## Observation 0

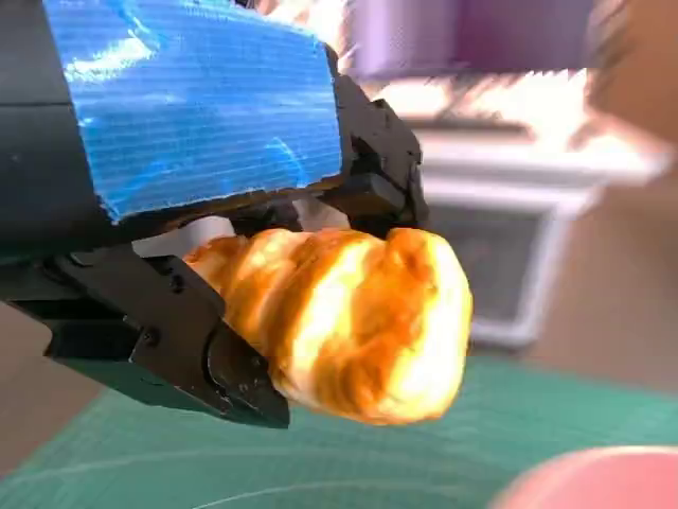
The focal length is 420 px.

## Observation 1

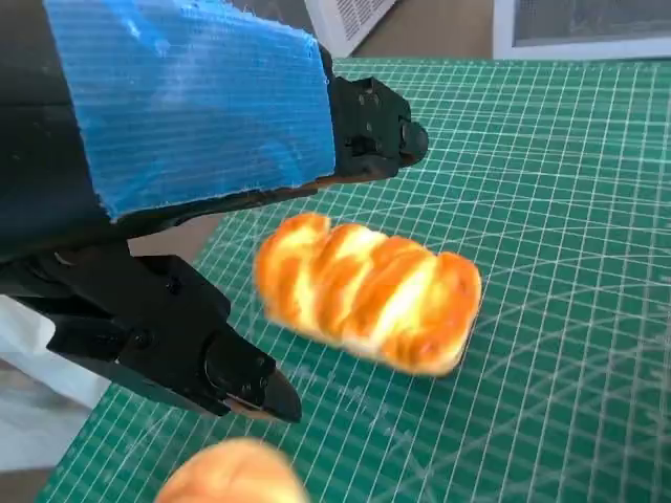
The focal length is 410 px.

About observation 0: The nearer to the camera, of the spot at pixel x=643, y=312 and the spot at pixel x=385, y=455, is the spot at pixel x=385, y=455.
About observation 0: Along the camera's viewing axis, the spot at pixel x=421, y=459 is 26.9 cm out.
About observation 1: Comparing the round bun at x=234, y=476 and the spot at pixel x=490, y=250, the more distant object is the spot at pixel x=490, y=250.
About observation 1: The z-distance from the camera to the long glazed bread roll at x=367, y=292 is 18.5 cm.
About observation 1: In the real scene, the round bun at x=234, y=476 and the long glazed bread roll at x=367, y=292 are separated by 9.1 cm, point to point.
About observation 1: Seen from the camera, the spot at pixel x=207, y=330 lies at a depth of 9.0 cm.
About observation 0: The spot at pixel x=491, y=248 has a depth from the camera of 128.5 cm.
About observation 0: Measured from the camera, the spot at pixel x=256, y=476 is 25.5 cm away.
